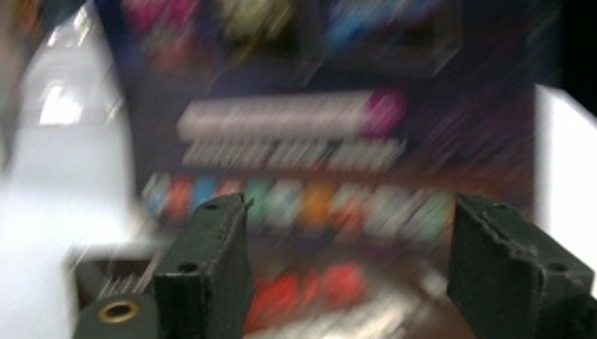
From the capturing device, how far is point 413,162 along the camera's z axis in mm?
163

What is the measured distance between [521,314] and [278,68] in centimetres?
13.0

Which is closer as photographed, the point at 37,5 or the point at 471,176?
the point at 471,176

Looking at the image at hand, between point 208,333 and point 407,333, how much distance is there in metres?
0.192

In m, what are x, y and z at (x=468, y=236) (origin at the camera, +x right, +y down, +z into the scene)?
(0.035, 0.014, 0.093)

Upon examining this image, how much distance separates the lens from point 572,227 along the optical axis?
36.8cm

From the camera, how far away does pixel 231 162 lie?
20.3 centimetres

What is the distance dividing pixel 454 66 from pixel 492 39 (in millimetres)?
14

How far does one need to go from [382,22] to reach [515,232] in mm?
94

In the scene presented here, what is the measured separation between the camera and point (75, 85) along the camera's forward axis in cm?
30.8

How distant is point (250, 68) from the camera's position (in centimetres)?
18.4

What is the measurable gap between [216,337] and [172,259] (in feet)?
0.049

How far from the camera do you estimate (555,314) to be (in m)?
0.069

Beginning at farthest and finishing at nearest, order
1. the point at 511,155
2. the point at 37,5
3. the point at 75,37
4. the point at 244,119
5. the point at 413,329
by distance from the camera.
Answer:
1. the point at 75,37
2. the point at 37,5
3. the point at 413,329
4. the point at 244,119
5. the point at 511,155

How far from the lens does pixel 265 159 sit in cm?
19.3

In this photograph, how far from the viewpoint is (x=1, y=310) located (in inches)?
7.51

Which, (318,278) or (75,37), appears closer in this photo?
(318,278)

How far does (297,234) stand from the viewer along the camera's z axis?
7.63 inches

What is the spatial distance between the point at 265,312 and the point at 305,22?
13.5cm

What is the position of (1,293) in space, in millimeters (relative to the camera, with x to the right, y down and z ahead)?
(-127, 53, 196)

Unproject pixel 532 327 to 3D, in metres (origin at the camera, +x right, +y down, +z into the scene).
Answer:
(0.037, 0.025, 0.070)

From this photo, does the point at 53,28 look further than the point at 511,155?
Yes

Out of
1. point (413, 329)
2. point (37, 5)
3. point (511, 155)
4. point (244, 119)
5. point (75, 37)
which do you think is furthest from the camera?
point (75, 37)
